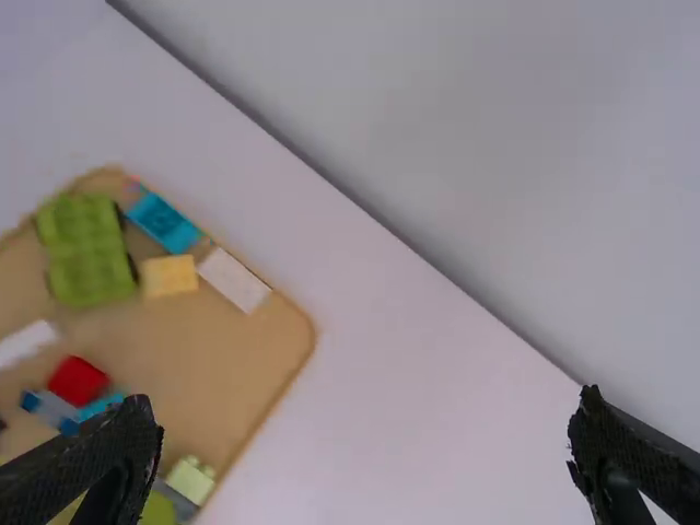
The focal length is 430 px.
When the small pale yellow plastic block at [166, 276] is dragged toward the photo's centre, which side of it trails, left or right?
left
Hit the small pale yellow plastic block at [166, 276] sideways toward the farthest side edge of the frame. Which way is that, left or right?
right
